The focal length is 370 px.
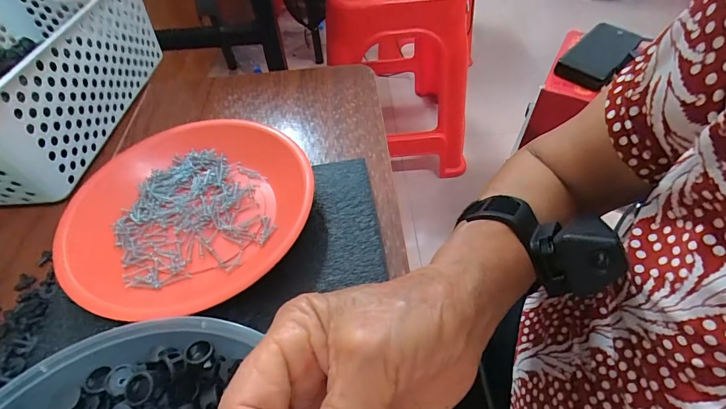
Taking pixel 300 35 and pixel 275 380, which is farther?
pixel 300 35

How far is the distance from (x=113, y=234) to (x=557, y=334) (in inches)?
14.37

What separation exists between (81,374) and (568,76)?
62.5cm

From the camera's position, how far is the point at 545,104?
1.828ft

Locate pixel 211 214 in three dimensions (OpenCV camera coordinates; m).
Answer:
(-0.126, 0.008, 0.311)

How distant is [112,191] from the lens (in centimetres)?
31.2

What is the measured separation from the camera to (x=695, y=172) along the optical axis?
18.5 cm

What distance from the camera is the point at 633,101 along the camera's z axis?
0.215 m

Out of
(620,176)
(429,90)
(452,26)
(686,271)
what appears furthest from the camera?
(429,90)

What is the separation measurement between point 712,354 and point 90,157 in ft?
1.633

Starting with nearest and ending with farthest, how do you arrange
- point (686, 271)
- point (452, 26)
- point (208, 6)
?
point (686, 271) < point (208, 6) < point (452, 26)

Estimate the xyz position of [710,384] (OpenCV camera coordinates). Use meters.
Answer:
(0.171, 0.089, 0.184)

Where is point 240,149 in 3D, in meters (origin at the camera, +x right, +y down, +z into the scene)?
(-0.115, -0.051, 0.351)

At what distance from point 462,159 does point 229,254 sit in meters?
0.821

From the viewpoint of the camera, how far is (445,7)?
0.717 metres

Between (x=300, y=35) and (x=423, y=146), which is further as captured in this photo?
(x=300, y=35)

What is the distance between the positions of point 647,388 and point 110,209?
0.399 metres

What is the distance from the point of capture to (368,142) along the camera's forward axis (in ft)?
1.262

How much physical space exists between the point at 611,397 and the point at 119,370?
0.300m

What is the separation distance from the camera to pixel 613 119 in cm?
22.6

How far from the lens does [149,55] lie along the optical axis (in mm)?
461

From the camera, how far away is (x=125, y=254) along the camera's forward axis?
0.968 ft
